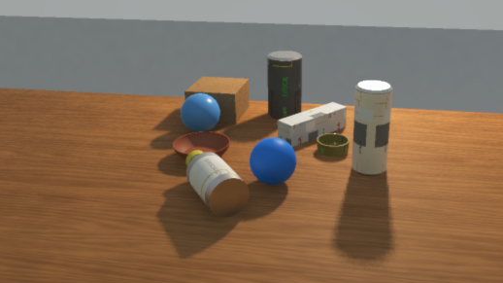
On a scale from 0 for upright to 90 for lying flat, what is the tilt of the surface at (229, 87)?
90 deg
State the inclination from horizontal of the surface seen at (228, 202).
90 deg
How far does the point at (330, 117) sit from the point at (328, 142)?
57 mm
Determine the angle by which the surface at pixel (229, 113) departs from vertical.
0 deg
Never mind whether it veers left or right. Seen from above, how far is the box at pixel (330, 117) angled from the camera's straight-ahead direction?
53 deg
